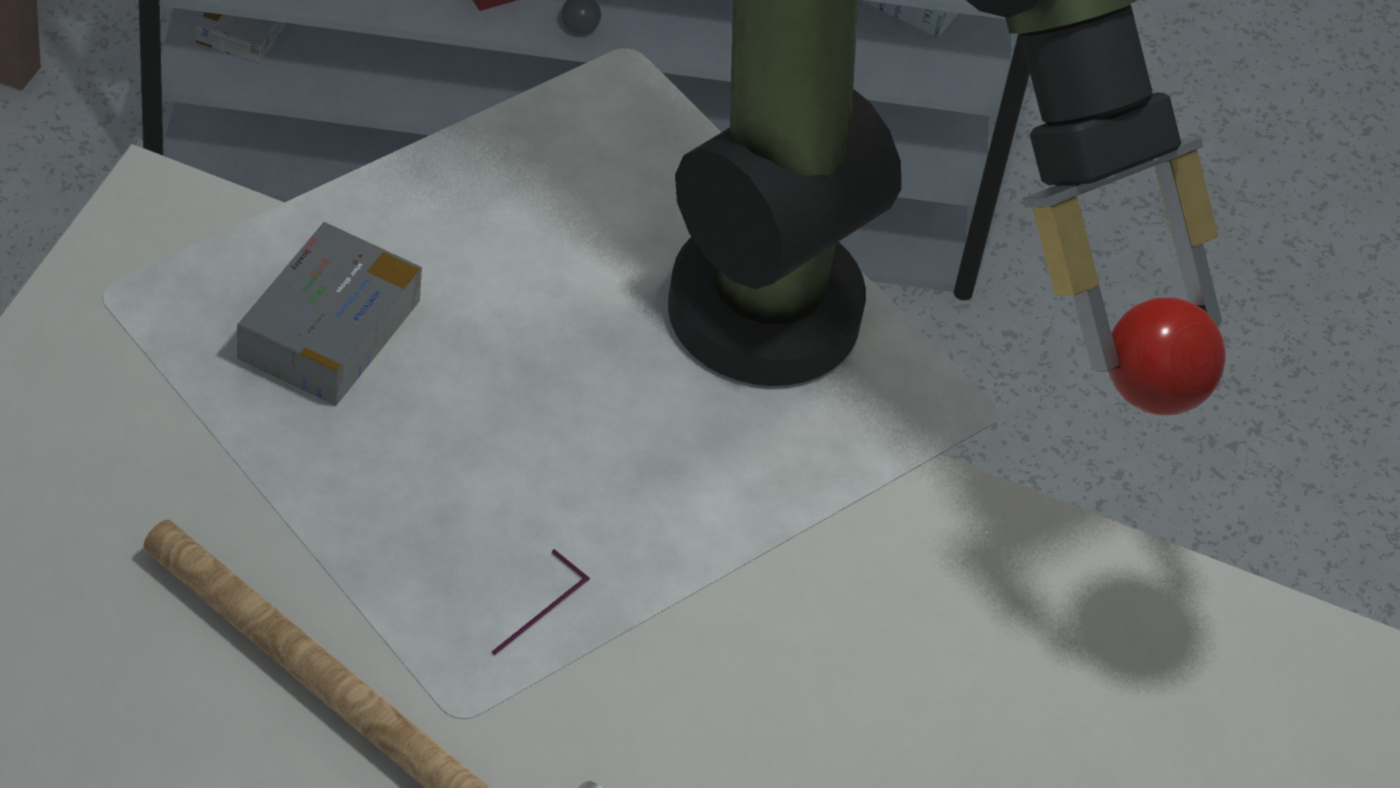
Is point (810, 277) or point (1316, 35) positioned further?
point (1316, 35)

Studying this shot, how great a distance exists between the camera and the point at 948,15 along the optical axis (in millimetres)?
3291

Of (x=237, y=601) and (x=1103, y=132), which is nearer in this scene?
(x=1103, y=132)

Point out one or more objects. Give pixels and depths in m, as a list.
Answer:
- hex key (550, 606): 2.073 m

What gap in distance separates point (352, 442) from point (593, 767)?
0.953 ft

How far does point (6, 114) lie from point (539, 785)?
1.689 metres

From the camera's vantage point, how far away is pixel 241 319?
2155 millimetres

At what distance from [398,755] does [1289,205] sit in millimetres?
1858

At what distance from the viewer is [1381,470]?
3.353 metres

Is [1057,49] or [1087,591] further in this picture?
[1087,591]

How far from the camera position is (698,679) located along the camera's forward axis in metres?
2.054

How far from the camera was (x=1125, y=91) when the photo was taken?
1891 millimetres

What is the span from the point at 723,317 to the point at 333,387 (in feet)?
0.870

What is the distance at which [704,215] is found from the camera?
2.145 m

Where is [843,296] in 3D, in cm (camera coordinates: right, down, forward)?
(9.7, -6.6, 222.6)

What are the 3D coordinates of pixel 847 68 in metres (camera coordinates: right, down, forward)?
(0.093, -0.204, 2.063)

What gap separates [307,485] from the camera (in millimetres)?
2118

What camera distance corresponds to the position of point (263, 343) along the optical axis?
2153mm
